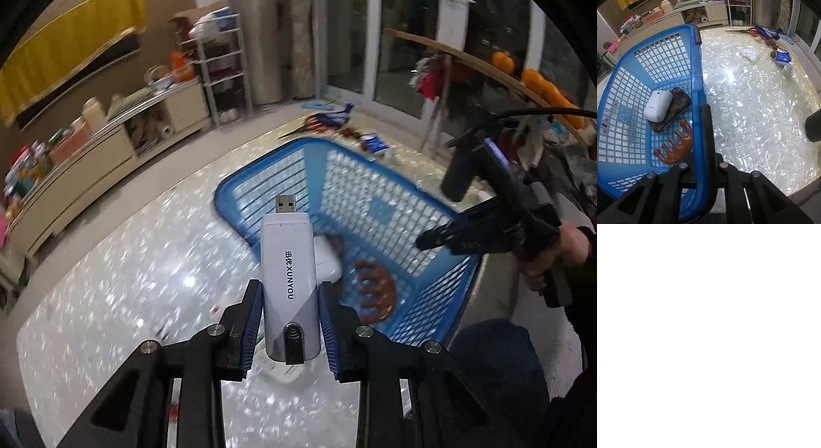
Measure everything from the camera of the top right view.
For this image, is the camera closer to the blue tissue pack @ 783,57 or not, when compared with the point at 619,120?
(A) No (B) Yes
(A)

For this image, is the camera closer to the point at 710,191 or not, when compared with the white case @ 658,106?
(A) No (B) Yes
(B)

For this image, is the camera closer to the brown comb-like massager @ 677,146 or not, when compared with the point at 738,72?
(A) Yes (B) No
(A)

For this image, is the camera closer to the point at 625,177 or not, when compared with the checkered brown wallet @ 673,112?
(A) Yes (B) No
(A)

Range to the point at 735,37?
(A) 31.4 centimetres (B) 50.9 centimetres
(A)

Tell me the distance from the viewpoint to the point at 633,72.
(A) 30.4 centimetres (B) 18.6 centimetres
(B)

